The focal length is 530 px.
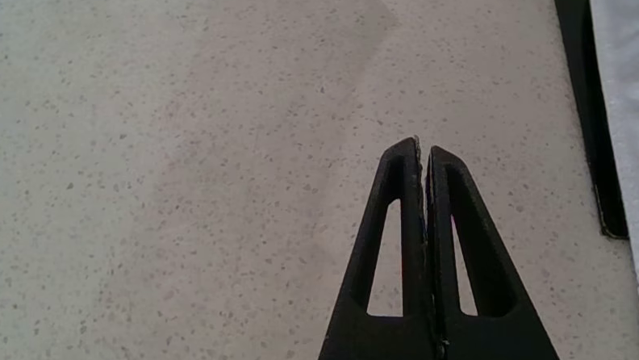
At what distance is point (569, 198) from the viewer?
29.2 cm

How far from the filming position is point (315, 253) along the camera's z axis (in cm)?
30.3

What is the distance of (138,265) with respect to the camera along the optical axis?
12.22 inches

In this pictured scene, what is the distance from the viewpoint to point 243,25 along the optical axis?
377mm

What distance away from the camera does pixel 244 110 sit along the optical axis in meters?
0.346

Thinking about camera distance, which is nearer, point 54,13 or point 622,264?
point 622,264

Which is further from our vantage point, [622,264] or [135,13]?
[135,13]

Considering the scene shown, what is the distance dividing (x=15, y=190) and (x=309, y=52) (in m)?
0.204

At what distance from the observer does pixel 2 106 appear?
1.210 ft

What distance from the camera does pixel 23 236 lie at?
0.326 metres

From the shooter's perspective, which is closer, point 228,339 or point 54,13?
point 228,339

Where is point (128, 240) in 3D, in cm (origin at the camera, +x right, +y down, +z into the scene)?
(-11.1, 3.5, 31.8)

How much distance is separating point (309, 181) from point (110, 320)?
0.445 ft

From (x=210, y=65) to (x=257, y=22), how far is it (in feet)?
0.155

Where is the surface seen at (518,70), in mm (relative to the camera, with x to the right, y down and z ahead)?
(131, -72, 333)

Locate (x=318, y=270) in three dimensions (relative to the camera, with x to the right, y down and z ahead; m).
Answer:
(0.000, 0.051, 0.300)

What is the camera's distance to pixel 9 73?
0.380 meters

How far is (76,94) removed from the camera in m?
0.366

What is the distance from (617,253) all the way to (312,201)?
0.177 metres

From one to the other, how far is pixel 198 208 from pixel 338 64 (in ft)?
0.429

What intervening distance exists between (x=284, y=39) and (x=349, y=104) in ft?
0.237
